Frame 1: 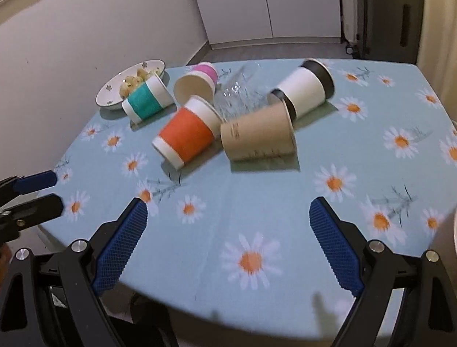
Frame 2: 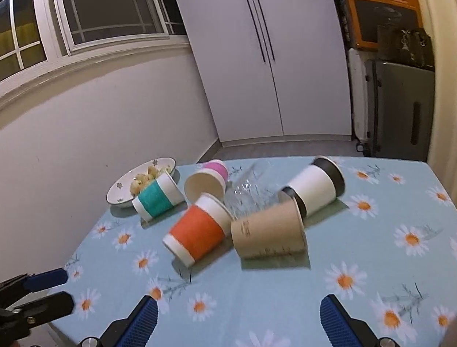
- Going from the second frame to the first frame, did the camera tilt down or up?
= down
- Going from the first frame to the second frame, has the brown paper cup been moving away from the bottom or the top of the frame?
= the top
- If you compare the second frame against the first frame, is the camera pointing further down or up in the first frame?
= down
